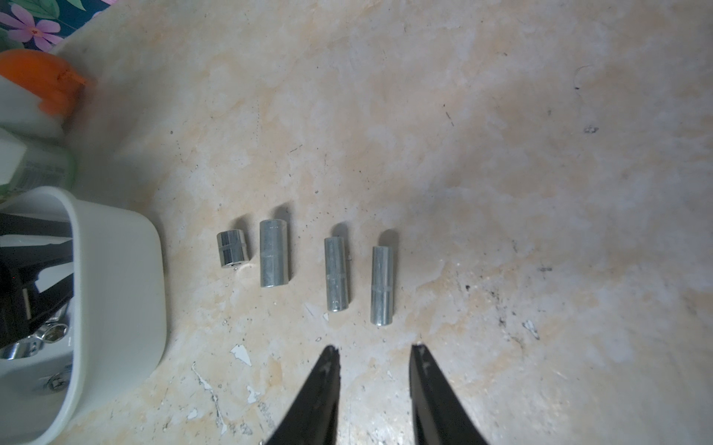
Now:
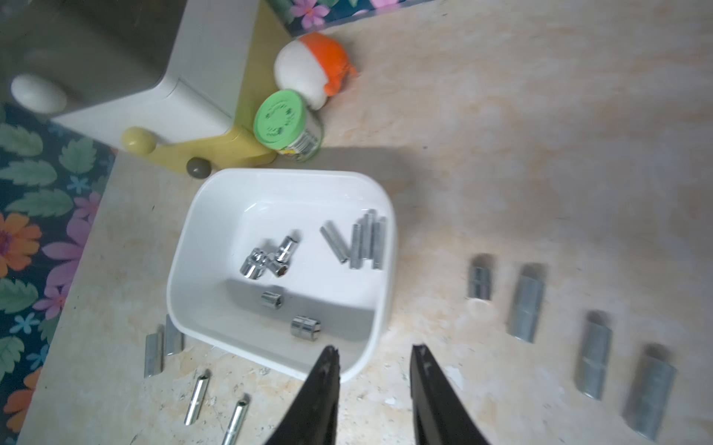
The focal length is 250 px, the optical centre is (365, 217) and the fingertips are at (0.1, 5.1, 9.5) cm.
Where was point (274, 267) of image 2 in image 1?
[44, 332]
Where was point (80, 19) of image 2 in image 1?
out of view
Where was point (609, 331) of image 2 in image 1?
[341, 238]
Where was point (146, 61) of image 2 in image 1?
out of view
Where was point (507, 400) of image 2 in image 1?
[287, 352]
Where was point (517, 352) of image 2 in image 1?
[286, 299]
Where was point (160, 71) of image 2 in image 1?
out of view
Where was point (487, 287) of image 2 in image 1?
[240, 248]
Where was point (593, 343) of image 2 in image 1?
[327, 258]
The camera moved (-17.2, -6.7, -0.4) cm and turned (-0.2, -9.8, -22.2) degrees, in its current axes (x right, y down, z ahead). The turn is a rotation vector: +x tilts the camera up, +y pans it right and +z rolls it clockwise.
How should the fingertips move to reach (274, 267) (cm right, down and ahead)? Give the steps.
In image 1: (44, 332)
Lens distortion: small
Without the rotation = (44, 332) rotated by (0.2, 9.8, 22.2) degrees = (123, 211)
Parallax in x = 123 − 274 = -151 px
Pixels from centre = 123 − 365 = -242 px
Depth = (focal length × move right − pixels from centre × move ahead) ÷ parallax = (250 × (-17.2) − (-242) × (-0.4)) ÷ (-151) = (-4300 − 96.8) ÷ (-151) = -4396.8 ÷ (-151) = 29.1 cm
Right of the camera ≈ -10.7 cm
Down from the camera ≈ 5.4 cm
Offset = (right, down, depth) − fingertips = (-10.7, 5.4, 29.1) − (0.1, 5.1, 9.5) = (-10.8, 0.3, 19.6) cm
Would the fingertips close on that exact spot? no
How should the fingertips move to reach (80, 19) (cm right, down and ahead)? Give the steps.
In image 1: out of view, so can't triangulate
Depth ≈ 16.5 cm
Right of the camera ≈ -18.9 cm
Down from the camera ≈ -12.2 cm
Offset = (right, down, depth) − fingertips = (-18.9, -12.2, 16.5) − (0.1, 5.1, 9.5) = (-19.0, -17.3, 7.0) cm
Would the fingertips close on that exact spot? no
